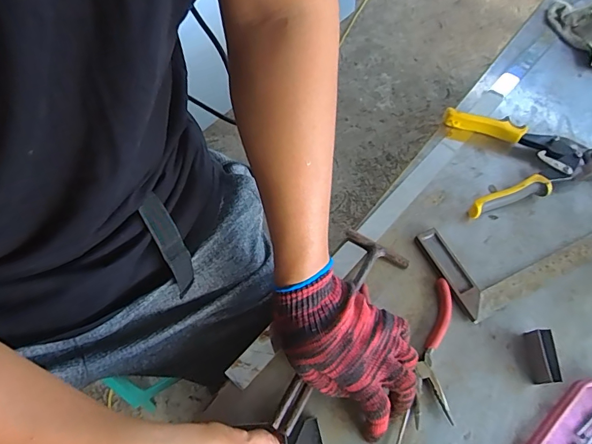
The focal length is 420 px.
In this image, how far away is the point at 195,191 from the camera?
429 mm

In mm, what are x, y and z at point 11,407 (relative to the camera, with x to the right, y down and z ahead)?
(-170, 111, 246)

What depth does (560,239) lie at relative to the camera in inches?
20.22

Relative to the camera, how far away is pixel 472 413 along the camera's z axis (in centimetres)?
42.0

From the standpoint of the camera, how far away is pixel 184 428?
11.49 inches

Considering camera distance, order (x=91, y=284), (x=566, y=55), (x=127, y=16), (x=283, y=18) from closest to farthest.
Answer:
(x=127, y=16) → (x=283, y=18) → (x=91, y=284) → (x=566, y=55)

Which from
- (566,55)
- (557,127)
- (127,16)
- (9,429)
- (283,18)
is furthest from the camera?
(566,55)

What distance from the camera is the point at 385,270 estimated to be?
19.16 inches

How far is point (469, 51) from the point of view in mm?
1798

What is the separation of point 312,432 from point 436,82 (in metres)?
1.570

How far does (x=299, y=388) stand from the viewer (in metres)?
0.389

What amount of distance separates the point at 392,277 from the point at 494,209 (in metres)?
0.160

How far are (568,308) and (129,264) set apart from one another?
0.472 metres

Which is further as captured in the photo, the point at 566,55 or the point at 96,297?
the point at 566,55

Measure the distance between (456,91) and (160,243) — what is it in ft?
5.140

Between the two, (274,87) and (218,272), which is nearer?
(274,87)

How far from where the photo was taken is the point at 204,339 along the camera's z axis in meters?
0.464

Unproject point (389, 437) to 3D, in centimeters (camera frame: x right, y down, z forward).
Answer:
(9.0, 20.9, 40.6)

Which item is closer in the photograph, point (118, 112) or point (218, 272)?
point (118, 112)

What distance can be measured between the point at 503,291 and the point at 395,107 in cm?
123.0

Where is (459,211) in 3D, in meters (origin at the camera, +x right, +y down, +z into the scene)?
(0.203, -0.013, 0.526)

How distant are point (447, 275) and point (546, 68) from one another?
1.310ft

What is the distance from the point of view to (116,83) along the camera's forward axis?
0.235m
